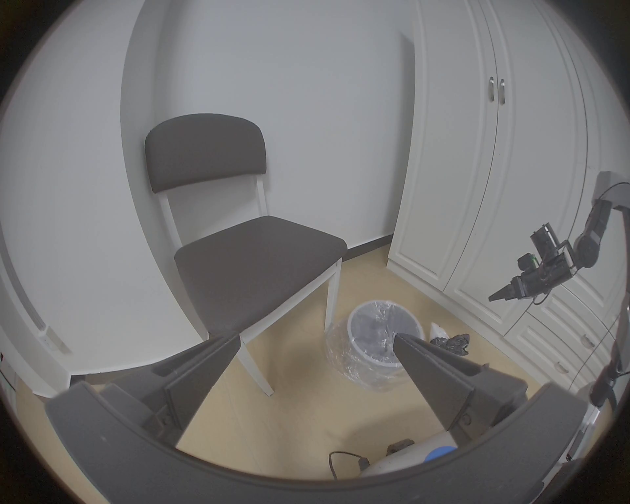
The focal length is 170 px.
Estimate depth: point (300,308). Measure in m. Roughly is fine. 0.80
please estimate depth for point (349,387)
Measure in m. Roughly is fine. 0.49
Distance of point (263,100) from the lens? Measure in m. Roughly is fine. 0.48
